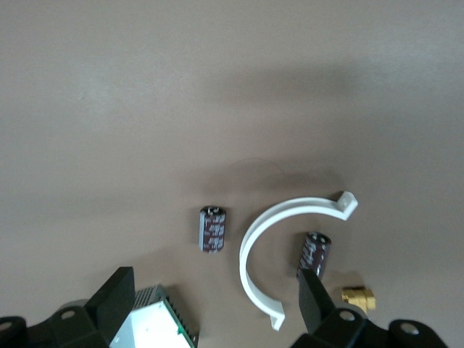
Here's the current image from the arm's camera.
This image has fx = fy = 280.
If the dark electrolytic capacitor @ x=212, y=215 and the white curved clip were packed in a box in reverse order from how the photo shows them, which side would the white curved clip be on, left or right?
left

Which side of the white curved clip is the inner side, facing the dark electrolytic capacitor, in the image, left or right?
left

